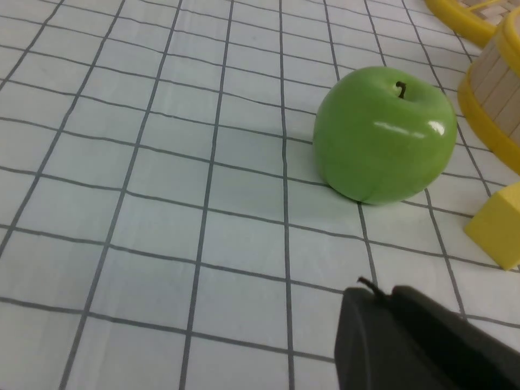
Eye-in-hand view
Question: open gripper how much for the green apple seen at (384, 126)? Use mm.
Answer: Best guess: 76 millimeters.

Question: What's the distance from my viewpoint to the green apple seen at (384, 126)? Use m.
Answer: Roughly 0.260 meters.

